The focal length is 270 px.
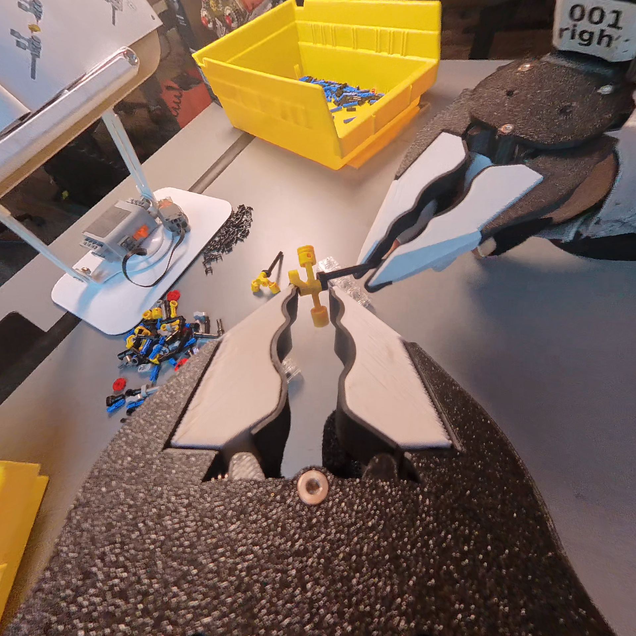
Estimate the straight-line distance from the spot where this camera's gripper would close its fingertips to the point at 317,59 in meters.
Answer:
0.562

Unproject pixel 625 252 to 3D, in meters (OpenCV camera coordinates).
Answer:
(0.274, -0.058, 0.238)

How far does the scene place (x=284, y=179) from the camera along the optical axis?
389 mm

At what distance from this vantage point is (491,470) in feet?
0.193

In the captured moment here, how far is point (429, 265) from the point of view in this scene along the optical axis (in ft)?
0.506

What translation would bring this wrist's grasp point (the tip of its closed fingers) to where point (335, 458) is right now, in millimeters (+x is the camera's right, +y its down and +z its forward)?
(14, 123, 54)

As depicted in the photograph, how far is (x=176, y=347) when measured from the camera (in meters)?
0.271

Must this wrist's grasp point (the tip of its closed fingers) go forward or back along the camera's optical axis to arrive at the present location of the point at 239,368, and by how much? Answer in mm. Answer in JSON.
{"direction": "back", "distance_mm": 68}

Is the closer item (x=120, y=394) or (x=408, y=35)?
(x=120, y=394)

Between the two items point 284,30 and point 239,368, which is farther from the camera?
point 284,30

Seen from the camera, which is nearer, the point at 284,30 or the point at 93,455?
the point at 93,455

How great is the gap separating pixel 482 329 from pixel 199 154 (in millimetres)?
512

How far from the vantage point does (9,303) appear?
0.358 metres

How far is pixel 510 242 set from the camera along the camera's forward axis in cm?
16.3

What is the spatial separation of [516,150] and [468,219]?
5.1cm

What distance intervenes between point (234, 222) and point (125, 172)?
1614 mm

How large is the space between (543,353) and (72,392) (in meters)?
0.444

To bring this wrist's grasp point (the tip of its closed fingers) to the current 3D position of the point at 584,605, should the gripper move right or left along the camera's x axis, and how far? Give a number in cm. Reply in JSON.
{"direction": "right", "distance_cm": 4.2}

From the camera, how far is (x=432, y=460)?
0.061 meters

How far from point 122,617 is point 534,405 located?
0.830ft

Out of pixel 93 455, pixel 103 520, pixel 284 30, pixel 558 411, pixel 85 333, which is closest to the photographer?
pixel 103 520

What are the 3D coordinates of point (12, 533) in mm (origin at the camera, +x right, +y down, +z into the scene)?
(-222, 157, 194)

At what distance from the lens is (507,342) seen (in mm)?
227

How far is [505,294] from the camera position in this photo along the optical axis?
24.8cm

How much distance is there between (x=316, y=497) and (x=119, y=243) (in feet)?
1.257

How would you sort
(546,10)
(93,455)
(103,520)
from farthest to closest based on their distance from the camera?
(546,10) → (93,455) → (103,520)

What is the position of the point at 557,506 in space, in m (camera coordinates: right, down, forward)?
(0.155, 0.122, 0.172)
